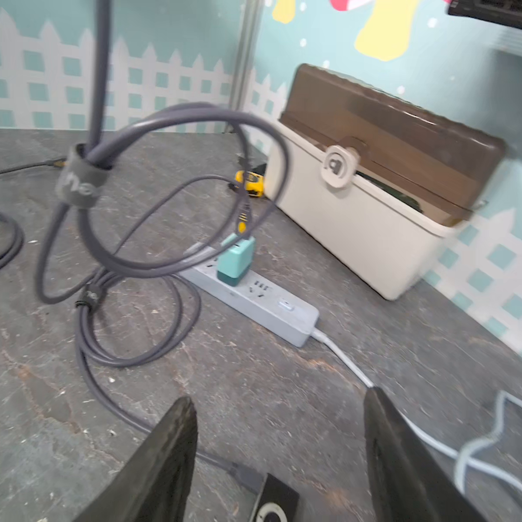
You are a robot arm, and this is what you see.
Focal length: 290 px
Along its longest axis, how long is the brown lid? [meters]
0.303
